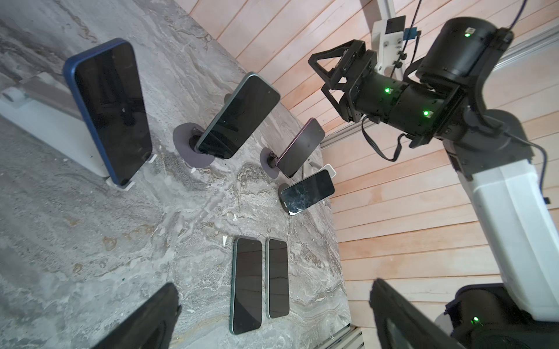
For the fingertips to meet the phone near (102, 76), what sideways, vertical and forward/back shift is required? (Unit: meters)
0.146 meters to the left, then 0.087 meters up, then 0.130 meters forward
What's the distance between the gripper's fingertips and the stand near (187, 133)? (Unit: meters)
0.340 meters
